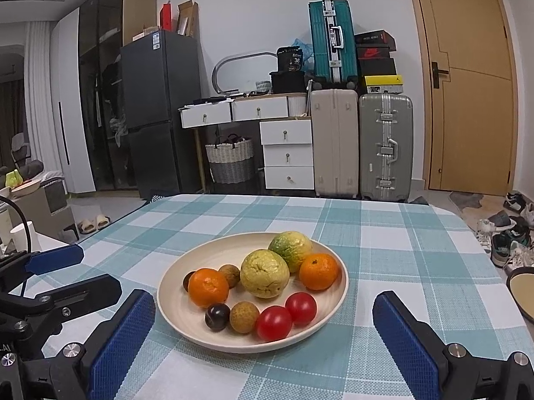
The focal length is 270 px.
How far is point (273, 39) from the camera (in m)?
1.783
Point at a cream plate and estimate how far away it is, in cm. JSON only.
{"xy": [183, 314], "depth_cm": 24.9}
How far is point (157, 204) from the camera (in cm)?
61.5
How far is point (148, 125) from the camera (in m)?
1.957
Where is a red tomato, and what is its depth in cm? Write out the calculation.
Location: (274, 324)
Edge pixels: (256, 326), (292, 320)
Size in pixels = √((292 - 256)² + (326 - 320)²) = 36 px
Physical size ≈ 2.9 cm
Distance from the camera = focal length × physical size / size in pixels = 270 × 2.9 / 36 = 21.8 cm
